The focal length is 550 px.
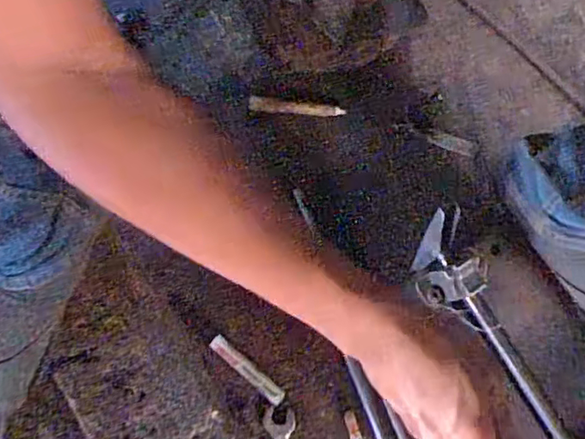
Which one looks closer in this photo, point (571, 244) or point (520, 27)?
point (571, 244)

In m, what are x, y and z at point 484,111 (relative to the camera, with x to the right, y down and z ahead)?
(0.250, -0.141, 0.693)

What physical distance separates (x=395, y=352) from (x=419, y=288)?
0.844ft

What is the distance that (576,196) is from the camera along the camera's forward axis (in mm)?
449

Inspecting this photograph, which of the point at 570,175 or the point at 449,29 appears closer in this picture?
the point at 570,175

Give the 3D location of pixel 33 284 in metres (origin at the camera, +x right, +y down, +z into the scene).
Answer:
(-0.231, 0.056, 0.519)

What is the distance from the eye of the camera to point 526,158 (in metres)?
0.526

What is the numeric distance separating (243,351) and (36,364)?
209mm

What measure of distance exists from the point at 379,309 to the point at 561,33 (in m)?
0.558

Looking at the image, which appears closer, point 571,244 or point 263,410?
point 571,244

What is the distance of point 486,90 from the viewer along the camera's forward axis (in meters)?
0.695

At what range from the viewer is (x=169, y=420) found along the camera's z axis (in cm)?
59.1

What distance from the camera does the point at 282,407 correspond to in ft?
2.088

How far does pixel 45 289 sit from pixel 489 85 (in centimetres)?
56.5

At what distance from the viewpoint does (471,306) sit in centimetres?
55.8

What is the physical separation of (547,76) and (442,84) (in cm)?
14.2

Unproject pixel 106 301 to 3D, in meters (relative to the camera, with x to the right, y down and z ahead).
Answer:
(-0.191, 0.083, 0.596)

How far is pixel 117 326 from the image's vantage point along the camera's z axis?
59.5 centimetres

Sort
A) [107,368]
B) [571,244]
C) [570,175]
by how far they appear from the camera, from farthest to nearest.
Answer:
[107,368]
[571,244]
[570,175]

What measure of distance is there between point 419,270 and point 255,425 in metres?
0.244

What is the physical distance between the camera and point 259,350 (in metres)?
0.646

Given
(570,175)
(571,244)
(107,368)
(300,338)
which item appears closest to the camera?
(570,175)

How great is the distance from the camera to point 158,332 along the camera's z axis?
23.84 inches
